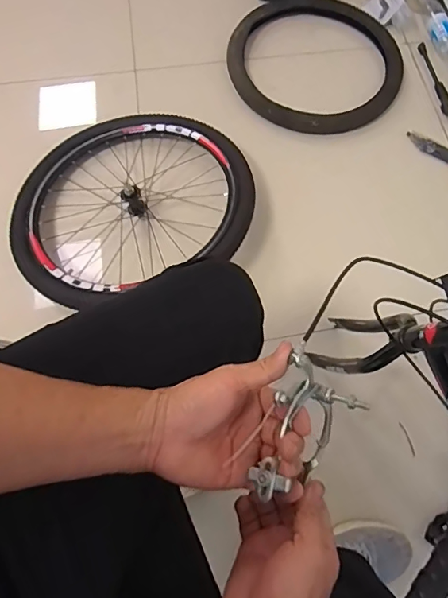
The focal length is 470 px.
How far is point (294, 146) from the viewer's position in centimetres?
111.7

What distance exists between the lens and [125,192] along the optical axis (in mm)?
1011

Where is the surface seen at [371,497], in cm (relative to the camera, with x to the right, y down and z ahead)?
(27.8, 36.4, 90.6)

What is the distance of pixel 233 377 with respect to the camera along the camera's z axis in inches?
15.95

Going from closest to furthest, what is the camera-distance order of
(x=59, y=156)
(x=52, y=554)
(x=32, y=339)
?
(x=52, y=554) < (x=32, y=339) < (x=59, y=156)

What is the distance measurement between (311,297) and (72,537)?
0.702 metres

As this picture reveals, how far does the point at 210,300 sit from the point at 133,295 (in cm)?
8.5

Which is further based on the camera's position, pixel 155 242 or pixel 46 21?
pixel 46 21

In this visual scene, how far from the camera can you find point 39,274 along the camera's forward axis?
1006 millimetres

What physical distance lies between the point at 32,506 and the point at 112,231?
731 millimetres

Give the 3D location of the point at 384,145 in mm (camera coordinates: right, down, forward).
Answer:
(406, -388, 1114)

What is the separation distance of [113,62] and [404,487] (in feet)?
5.130

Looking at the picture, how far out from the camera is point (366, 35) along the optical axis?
1.200 m

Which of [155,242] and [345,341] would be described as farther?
[155,242]

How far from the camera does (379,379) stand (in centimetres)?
101.2

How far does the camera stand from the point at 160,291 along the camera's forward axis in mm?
518

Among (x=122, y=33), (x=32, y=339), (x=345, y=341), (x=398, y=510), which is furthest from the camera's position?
(x=122, y=33)

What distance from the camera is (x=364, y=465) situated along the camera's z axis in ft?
3.091

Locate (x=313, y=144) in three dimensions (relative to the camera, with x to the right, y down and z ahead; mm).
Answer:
(225, -389, 1118)

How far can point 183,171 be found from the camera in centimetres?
107.6

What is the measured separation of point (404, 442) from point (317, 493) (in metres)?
0.582

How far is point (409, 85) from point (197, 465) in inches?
45.51

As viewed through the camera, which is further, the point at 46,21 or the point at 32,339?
the point at 46,21
